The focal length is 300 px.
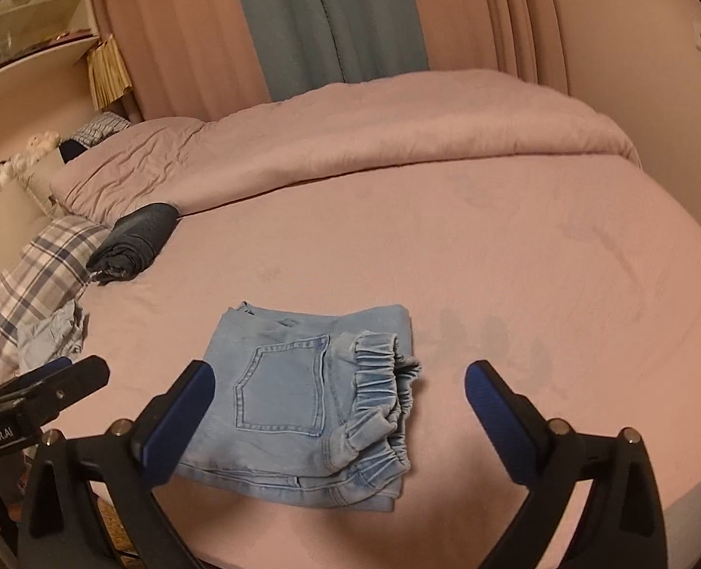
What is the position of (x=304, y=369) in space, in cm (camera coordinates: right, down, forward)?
(-4.4, 8.3, 28.2)

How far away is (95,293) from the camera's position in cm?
55.0

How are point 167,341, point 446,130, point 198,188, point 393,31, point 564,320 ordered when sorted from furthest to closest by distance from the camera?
point 393,31
point 198,188
point 446,130
point 167,341
point 564,320

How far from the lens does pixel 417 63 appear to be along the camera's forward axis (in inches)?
38.71

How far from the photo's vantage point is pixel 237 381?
28.8 cm

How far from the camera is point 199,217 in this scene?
0.66 m

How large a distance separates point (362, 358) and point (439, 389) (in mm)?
89

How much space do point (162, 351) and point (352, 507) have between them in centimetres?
33.8

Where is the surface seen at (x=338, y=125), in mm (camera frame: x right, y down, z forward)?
(-28, -401, 683)

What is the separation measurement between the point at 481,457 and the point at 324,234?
389 millimetres

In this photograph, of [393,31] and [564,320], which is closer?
[564,320]

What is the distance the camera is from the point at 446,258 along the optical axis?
1.242 feet

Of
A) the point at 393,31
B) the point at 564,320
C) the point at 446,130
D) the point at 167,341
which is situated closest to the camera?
the point at 564,320

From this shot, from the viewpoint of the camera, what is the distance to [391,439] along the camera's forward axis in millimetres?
209

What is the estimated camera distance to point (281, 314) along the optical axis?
356mm

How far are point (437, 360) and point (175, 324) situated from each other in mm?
378

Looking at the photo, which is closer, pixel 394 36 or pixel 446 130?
pixel 446 130

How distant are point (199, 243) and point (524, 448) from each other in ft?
2.08

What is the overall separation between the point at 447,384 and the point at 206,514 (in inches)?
10.57

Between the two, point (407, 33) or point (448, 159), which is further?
point (407, 33)

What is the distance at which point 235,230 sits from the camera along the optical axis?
56.4 centimetres

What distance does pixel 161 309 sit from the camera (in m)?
0.44

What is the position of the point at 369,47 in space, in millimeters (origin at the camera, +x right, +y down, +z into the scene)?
(88, -972, 952)
